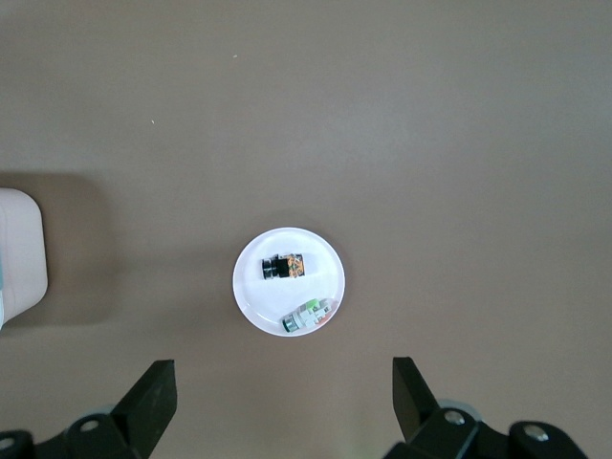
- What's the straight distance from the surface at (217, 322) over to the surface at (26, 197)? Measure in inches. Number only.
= 14.1
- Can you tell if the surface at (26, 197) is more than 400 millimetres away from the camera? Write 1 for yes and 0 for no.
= 1
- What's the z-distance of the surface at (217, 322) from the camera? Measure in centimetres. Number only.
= 63.3
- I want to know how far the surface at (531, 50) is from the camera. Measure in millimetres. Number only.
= 589
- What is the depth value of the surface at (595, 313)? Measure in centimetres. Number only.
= 64.6
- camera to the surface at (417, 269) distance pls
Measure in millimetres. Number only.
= 630
